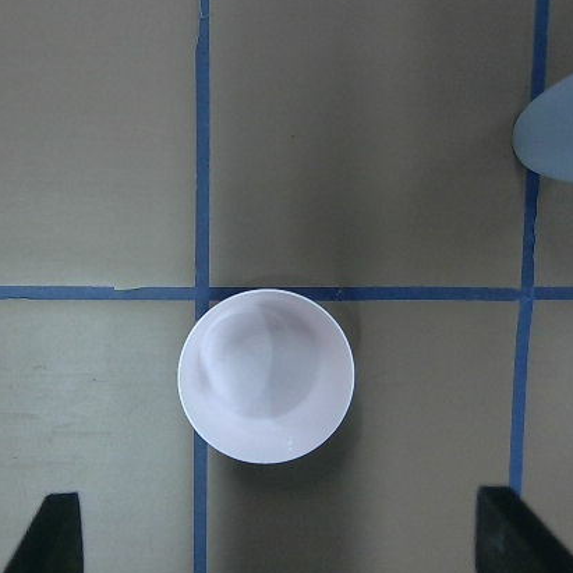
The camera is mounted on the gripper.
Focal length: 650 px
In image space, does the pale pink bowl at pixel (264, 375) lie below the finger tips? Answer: No.
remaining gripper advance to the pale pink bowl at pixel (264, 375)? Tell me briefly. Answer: 12.2 in more.
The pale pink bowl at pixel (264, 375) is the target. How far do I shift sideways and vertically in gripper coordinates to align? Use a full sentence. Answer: The gripper should go 0.6 in to the right and 2.1 in down.
